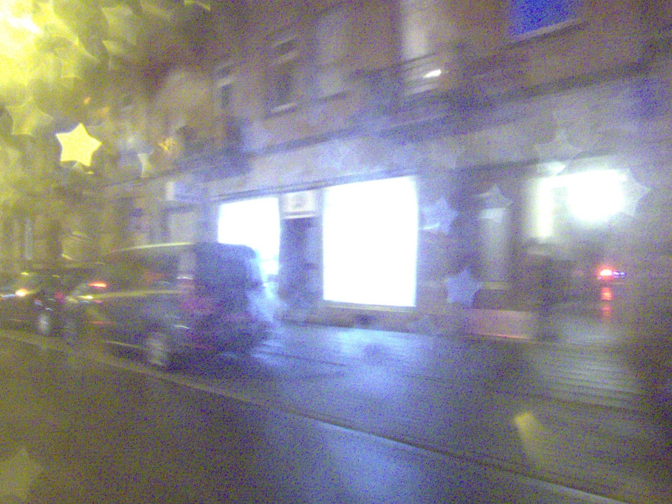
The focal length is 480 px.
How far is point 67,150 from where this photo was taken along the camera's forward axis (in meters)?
19.2

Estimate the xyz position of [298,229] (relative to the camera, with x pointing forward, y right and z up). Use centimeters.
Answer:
(1179, -95, 56)

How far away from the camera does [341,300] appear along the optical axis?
35.9ft

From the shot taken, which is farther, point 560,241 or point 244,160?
point 244,160

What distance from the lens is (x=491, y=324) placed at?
29.0 ft

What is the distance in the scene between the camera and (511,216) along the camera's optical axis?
28.5 ft

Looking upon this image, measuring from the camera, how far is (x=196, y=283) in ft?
20.8

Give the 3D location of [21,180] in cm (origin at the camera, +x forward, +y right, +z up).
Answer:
(2187, -1523, 336)

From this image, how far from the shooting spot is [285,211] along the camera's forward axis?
11.4 metres

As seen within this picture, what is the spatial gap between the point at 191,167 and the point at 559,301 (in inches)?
371

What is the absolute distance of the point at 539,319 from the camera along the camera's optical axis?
839 centimetres

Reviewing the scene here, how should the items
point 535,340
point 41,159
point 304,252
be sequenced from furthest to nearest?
1. point 41,159
2. point 304,252
3. point 535,340

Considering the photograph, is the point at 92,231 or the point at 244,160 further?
the point at 92,231

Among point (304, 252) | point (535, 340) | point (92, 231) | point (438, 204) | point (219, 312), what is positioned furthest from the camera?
point (92, 231)

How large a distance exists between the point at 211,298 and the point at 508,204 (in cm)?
546

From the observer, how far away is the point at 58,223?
19.9 meters

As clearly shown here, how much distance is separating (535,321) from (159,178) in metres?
11.5

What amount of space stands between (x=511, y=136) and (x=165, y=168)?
1040cm

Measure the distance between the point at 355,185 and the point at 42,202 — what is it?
17.0 metres

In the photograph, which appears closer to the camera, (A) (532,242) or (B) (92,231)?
(A) (532,242)

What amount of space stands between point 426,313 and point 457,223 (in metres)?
1.72

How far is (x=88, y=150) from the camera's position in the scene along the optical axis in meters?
18.0

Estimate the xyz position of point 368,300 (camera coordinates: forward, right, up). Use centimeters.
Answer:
(1057, 70, -104)
